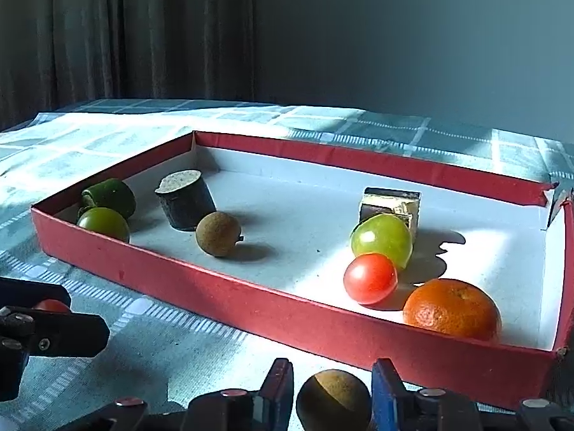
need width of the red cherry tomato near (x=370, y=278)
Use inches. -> Maybe 1 in.
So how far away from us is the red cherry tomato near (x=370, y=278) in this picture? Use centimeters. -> About 24 cm.
